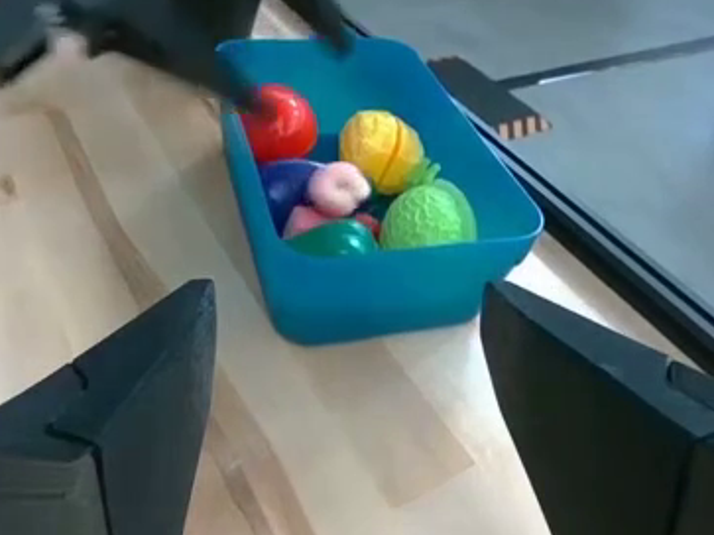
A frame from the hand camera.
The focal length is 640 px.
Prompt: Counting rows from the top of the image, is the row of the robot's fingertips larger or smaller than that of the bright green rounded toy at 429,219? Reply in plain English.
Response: The row number is larger for the robot's fingertips.

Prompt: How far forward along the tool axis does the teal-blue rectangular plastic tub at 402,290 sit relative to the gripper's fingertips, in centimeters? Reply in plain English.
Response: The axial distance from the jaws to the teal-blue rectangular plastic tub at 402,290 is 15.5 centimeters.

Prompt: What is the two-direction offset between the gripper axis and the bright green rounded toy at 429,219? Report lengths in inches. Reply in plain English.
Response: To center the bright green rounded toy at 429,219 on the tool axis, the gripper moves 2.0 inches to the right and 2.5 inches down.

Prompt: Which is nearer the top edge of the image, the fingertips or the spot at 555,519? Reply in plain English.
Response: The fingertips are nearer the top of the image than the spot at 555,519.

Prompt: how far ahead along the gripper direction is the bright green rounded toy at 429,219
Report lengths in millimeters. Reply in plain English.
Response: Counting only the direction the gripper points, the bright green rounded toy at 429,219 is ahead of the jaw tips by 193 millimeters.

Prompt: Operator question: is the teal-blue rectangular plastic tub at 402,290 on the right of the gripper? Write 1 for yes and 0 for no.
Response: 1

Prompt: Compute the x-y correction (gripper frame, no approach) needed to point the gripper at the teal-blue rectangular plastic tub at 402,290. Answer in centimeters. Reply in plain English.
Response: To line the gripper up with the teal-blue rectangular plastic tub at 402,290 in its own frame, it should move 3.2 centimeters to the right and 8.2 centimeters down.

